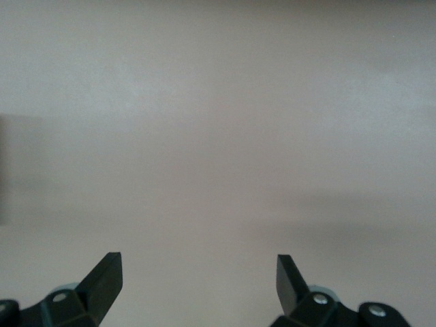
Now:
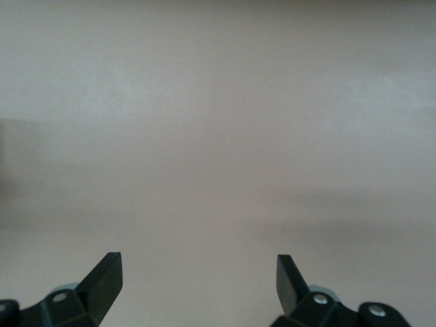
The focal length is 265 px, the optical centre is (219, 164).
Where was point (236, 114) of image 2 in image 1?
[237, 111]
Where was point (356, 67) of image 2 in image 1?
[356, 65]
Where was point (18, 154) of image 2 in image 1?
[22, 150]
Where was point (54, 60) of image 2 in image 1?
[58, 57]
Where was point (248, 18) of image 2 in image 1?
[250, 16]
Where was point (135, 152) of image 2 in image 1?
[138, 148]
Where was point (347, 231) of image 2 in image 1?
[347, 227]
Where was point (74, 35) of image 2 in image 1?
[78, 32]
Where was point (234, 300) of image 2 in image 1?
[234, 295]
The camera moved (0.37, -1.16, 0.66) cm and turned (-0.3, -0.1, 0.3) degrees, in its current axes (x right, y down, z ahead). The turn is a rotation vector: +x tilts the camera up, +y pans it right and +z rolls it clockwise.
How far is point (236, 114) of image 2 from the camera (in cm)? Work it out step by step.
Match in image 1: (237, 111)
Lens distortion: small
With the camera's turn undone = (237, 111) rotated by (0.3, 0.1, -0.3) degrees = (237, 109)
Disparity in y = 109 − 114 = -5 px, too small to triangulate
Estimated depth ≈ 55.3 cm
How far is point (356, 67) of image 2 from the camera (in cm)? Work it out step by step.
Match in image 1: (356, 65)
Lens distortion: small
With the camera's turn undone = (356, 65) rotated by (0.3, 0.1, -0.3) degrees = (356, 63)
Disparity in y = 63 − 67 = -4 px, too small to triangulate
Estimated depth ≈ 53.3 cm
